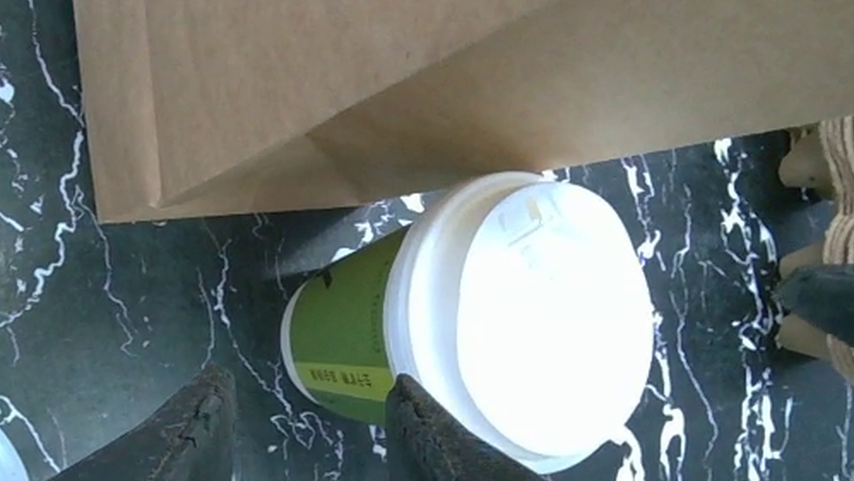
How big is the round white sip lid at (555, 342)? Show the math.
Physical size: about 7.7 cm
Edge pixels: (555, 182), (555, 456)
Apparent size = 456 - 182 = 274 px
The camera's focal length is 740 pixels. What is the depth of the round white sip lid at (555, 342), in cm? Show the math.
Depth = focal length * physical size / apparent size = 740 * 7.7 / 274 = 20.8 cm
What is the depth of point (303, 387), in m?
0.294
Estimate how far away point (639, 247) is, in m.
0.413
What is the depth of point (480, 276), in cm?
19.6
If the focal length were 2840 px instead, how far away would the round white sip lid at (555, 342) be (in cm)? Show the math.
Depth = focal length * physical size / apparent size = 2840 * 7.7 / 274 = 79.8 cm
